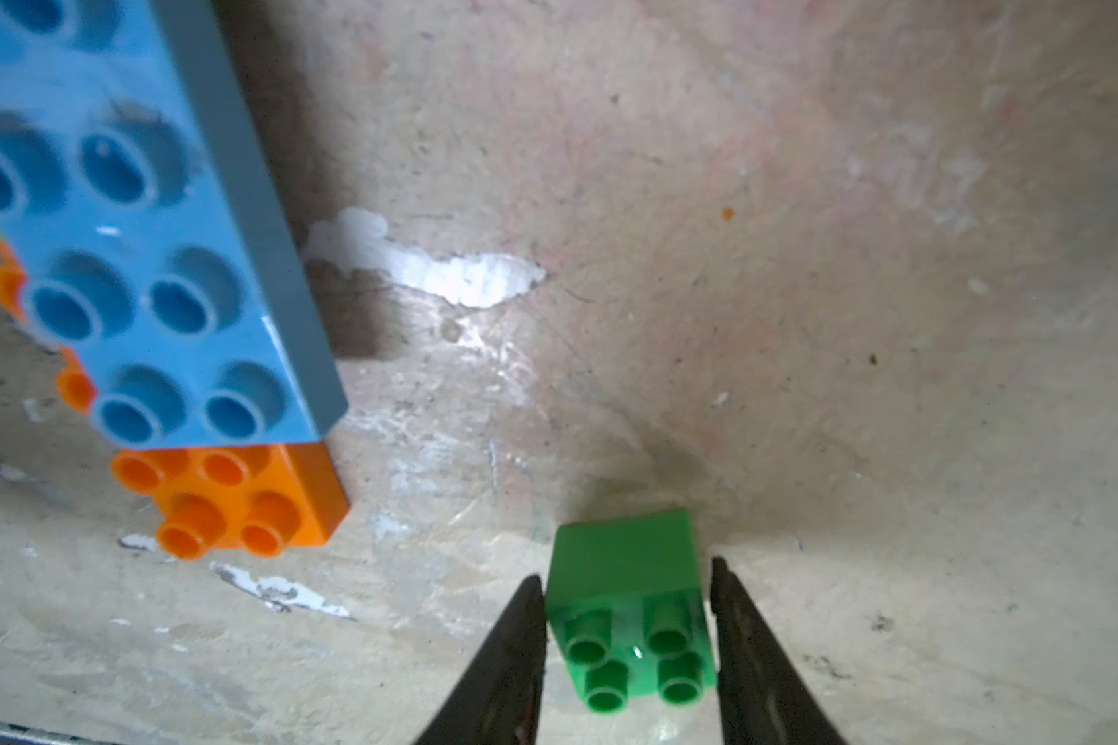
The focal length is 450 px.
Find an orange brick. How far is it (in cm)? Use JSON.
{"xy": [259, 500], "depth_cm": 9.0}
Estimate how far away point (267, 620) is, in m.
0.12
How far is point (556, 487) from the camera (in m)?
0.10
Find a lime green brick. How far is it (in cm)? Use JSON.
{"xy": [622, 594], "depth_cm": 8.7}
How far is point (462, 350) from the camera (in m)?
0.09
